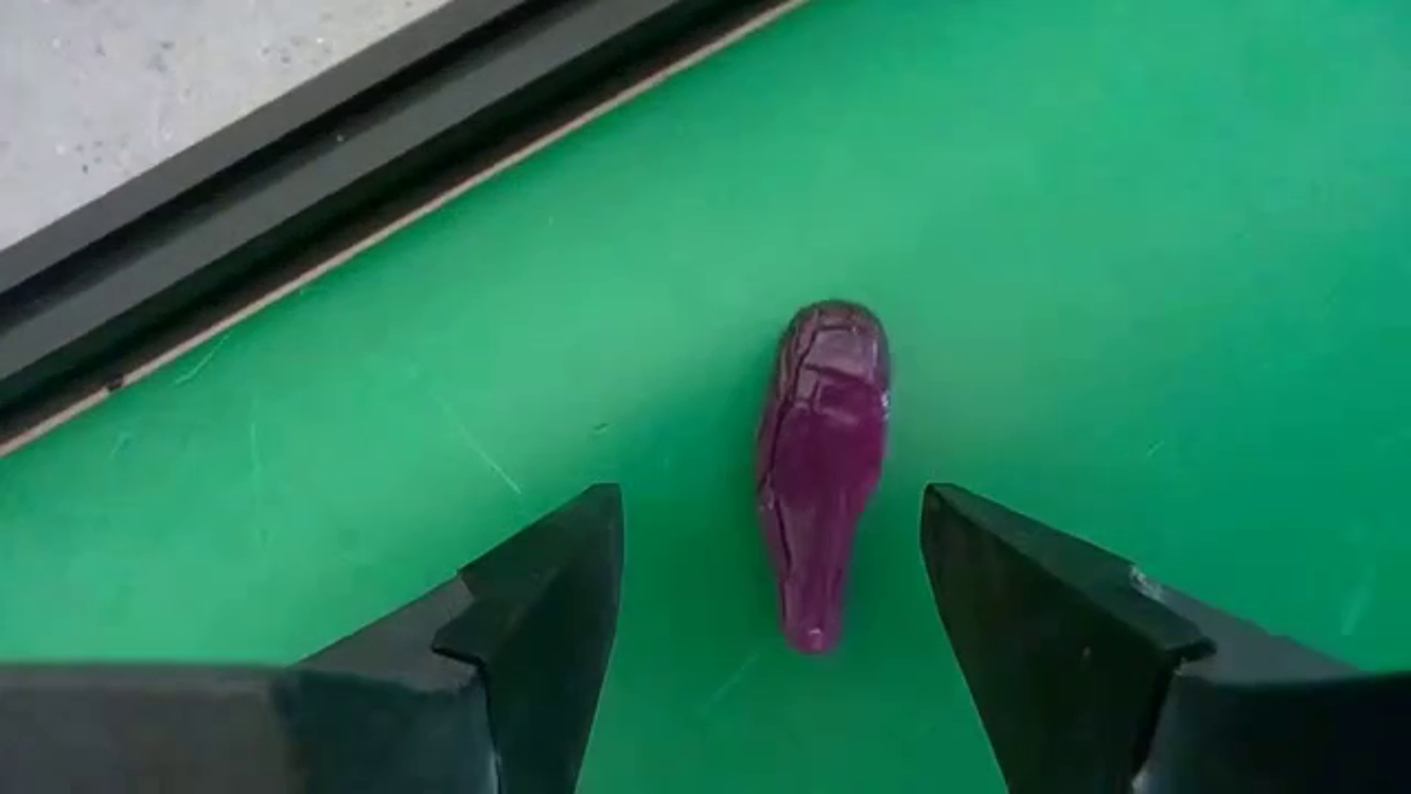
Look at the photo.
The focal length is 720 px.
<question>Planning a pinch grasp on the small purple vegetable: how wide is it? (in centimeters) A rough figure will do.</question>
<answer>I'd put it at 2 centimetres.</answer>
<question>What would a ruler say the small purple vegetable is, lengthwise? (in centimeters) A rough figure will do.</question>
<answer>It's about 5 centimetres long.</answer>
